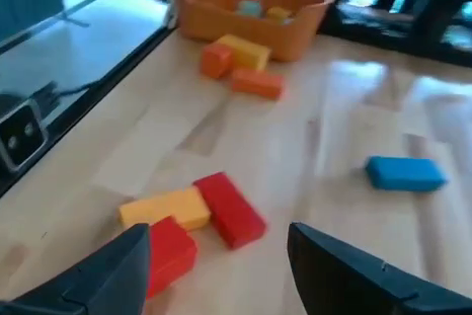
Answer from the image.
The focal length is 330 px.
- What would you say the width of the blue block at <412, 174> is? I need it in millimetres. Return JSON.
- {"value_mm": 31}
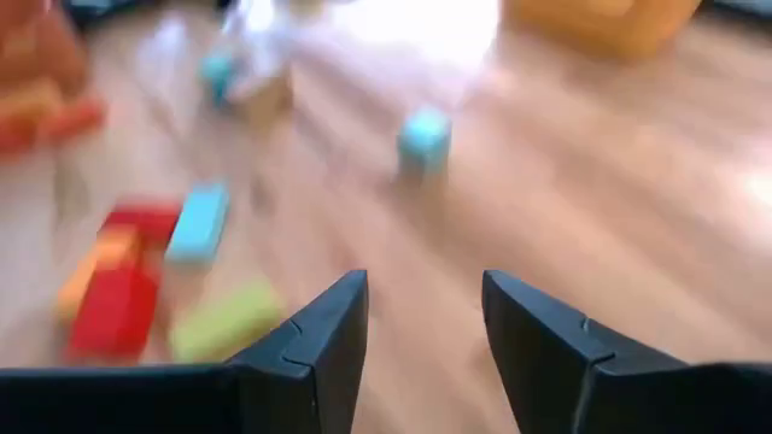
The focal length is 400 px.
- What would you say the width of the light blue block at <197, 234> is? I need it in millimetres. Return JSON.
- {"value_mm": 32}
